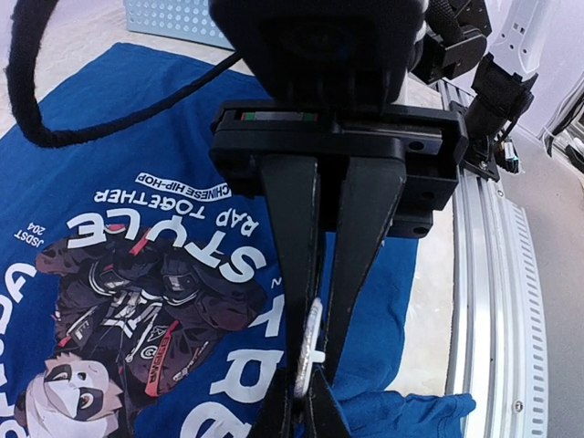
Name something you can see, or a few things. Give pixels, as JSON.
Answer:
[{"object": "thick black cable", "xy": [26, 90]}, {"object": "small round silvery brooch", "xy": [312, 341]}]

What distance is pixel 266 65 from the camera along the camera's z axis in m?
0.06

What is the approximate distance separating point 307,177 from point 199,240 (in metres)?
0.15

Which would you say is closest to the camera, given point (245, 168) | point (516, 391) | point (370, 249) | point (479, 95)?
point (370, 249)

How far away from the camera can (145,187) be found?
9.66 inches

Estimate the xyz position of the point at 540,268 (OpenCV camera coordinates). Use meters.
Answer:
(0.301, 0.059, 0.307)

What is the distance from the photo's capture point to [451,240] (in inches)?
11.74

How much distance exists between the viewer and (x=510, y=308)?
10.25 inches

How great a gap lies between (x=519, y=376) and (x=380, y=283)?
0.17 m

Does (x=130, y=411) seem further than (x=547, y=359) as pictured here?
No

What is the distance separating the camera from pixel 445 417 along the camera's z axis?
0.591 feet

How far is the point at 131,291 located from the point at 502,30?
1.557 ft

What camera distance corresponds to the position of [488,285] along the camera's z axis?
0.896 feet

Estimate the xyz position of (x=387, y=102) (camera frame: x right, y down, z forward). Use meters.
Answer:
(0.024, -0.030, 0.076)

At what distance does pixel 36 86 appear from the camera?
297 mm

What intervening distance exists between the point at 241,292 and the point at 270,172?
125 mm

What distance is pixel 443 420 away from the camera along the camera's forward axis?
0.18 meters

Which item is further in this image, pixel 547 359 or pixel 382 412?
pixel 547 359
